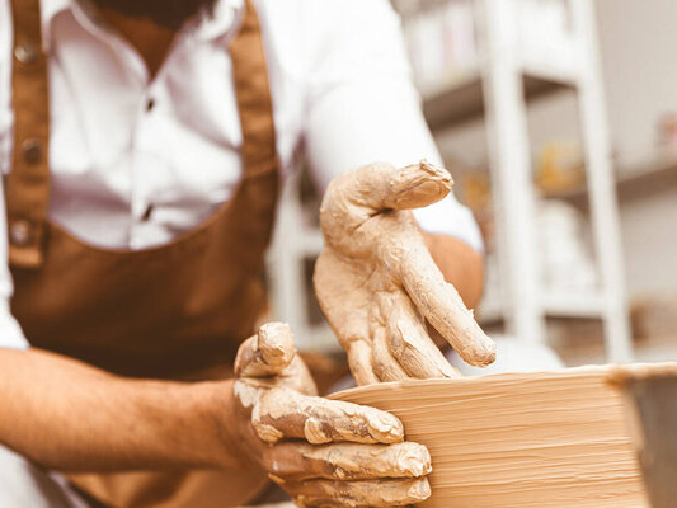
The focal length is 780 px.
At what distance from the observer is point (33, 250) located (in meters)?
1.01

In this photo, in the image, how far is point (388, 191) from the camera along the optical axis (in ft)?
1.89

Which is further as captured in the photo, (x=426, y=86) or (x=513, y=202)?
(x=426, y=86)

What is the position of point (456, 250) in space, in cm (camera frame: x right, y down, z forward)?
(13, 0, 84)

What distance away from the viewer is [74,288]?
3.42 ft

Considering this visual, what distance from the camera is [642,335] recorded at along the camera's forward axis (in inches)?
89.6

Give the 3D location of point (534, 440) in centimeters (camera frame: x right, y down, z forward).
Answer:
(12, 12, 49)

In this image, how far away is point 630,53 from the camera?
260cm

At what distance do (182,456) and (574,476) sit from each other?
15.8 inches

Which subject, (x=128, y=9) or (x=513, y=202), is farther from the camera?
(x=513, y=202)

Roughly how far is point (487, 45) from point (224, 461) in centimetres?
168

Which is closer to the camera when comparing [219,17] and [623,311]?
[219,17]

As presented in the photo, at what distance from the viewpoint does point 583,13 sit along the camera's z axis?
2.23 m

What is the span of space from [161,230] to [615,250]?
1.50 meters

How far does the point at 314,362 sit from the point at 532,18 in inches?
56.6

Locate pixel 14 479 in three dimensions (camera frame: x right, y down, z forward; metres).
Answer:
(-0.31, 0.22, 0.74)

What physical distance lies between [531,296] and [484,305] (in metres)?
0.17

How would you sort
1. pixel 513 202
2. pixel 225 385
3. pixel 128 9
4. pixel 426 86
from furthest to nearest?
pixel 426 86, pixel 513 202, pixel 128 9, pixel 225 385

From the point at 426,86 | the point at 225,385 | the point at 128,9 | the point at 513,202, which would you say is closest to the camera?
the point at 225,385

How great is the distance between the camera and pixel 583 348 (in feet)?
7.36

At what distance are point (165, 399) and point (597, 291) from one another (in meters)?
1.66

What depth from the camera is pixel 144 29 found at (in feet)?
3.46

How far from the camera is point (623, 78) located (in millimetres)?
2610
